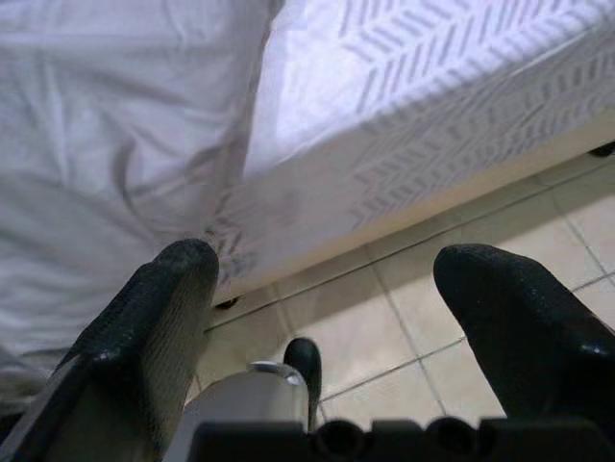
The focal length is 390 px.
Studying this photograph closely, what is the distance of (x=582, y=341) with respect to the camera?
0.060 meters

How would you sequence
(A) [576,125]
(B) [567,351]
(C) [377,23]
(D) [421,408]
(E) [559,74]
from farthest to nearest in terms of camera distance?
(D) [421,408], (A) [576,125], (E) [559,74], (C) [377,23], (B) [567,351]

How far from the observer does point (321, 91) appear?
27.5cm

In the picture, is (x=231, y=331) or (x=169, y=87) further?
(x=231, y=331)

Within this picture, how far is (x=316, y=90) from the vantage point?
275 mm

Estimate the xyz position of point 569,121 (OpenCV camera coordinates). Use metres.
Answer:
(0.317, -0.129, 0.472)

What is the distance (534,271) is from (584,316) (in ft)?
0.044

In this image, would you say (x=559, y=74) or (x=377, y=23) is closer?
(x=377, y=23)

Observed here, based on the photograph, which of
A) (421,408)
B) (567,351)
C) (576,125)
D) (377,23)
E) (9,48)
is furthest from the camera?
(421,408)

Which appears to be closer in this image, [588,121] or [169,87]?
[169,87]

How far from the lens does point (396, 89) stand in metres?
0.296

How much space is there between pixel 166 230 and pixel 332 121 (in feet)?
0.484

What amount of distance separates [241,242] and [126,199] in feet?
0.483

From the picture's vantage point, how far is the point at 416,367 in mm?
628

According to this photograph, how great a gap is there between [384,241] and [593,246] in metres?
0.351

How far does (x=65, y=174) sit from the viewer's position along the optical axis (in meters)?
0.226

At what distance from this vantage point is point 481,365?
87 millimetres

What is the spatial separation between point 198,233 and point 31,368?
14.4cm

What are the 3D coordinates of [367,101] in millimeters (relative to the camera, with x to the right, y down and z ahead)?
(44, -95, 293)

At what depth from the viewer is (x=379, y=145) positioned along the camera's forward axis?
341 mm

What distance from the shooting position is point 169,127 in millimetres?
242

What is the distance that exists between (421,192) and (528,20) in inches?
8.79

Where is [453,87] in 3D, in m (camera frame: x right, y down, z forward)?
(0.118, -0.115, 0.318)
